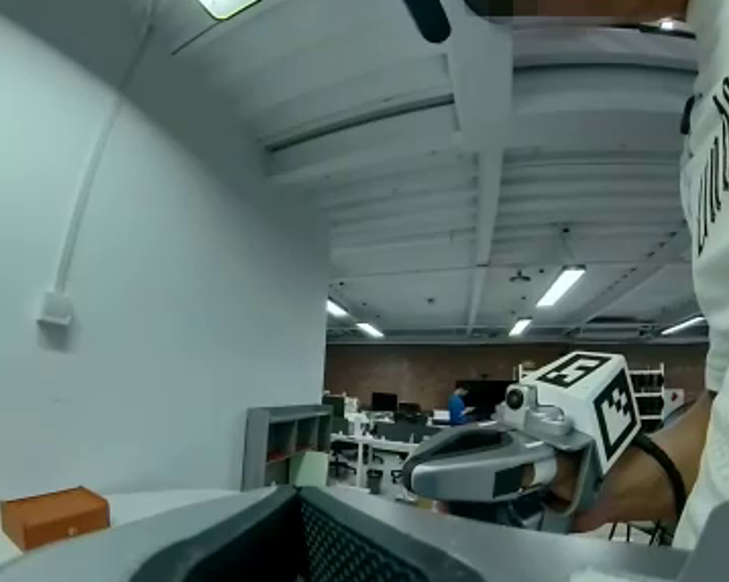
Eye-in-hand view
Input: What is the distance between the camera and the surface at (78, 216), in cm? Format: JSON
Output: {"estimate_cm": 71.0}
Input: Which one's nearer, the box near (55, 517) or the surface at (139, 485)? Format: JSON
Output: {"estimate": "box near (55, 517)"}
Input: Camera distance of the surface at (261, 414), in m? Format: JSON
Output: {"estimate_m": 1.439}
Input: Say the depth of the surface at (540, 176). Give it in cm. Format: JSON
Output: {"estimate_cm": 215.1}
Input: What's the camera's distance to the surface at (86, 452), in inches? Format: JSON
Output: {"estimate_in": 24.4}
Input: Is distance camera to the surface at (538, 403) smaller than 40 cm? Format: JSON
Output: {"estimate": true}
